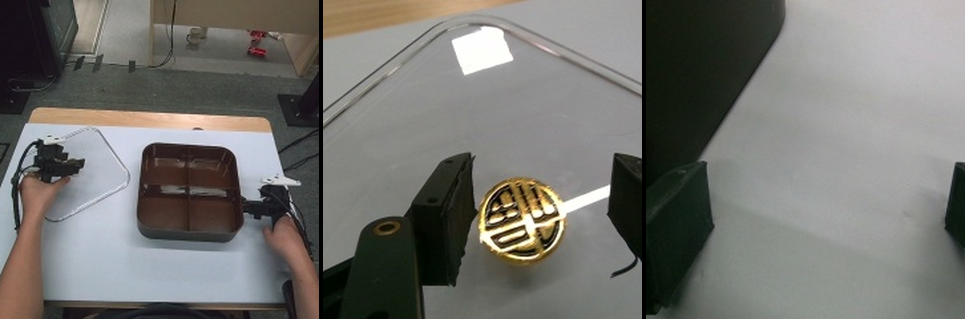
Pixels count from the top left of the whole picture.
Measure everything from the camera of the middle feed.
Prompt: Find the true width of the round gold-and-black emblem knob located at 521,219. I need it in centimeters.
Response: It measures about 3.2 centimeters.

